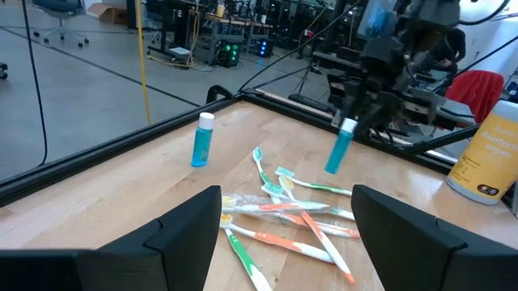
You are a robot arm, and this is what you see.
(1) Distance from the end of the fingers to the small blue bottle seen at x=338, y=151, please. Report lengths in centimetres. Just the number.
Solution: 33.5
